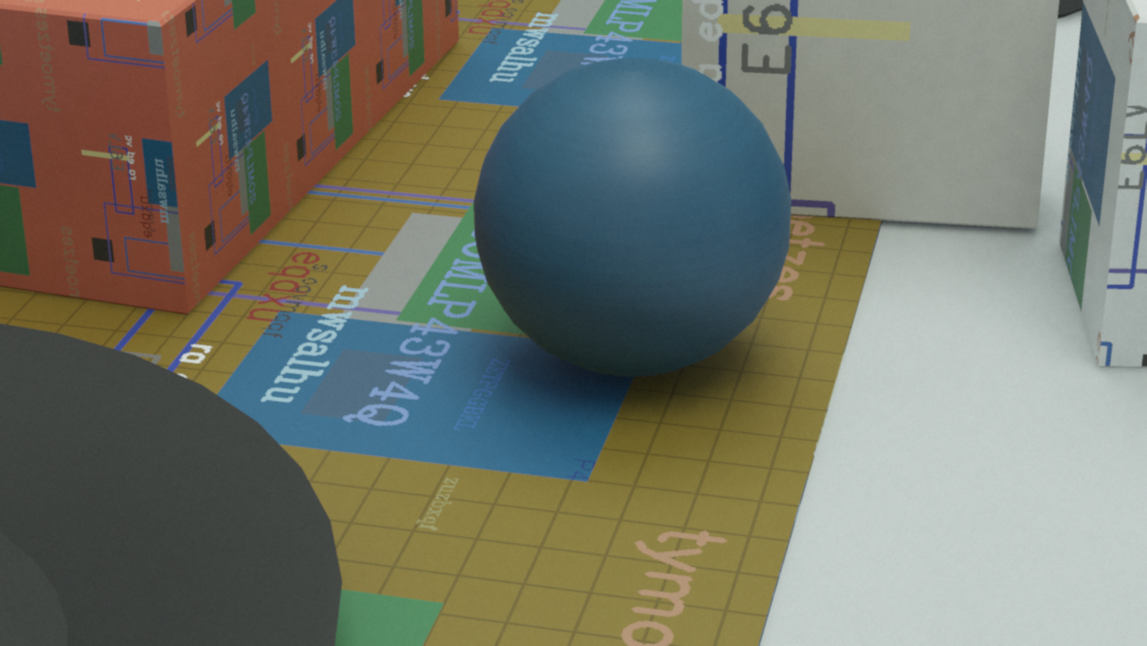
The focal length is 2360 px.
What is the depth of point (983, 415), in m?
0.491
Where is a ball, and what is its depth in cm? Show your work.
Position in the image: (632, 216)
Opposite edges: (520, 329), (745, 104)
Apparent span = √((745 − 520)² + (329 − 104)²) = 318 px
Physical span ≈ 6.5 cm
Depth = focal length × physical span ÷ apparent span = 2360 × 6.5 ÷ 318 = 48.2 cm
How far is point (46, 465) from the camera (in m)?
0.455
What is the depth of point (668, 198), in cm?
46.3
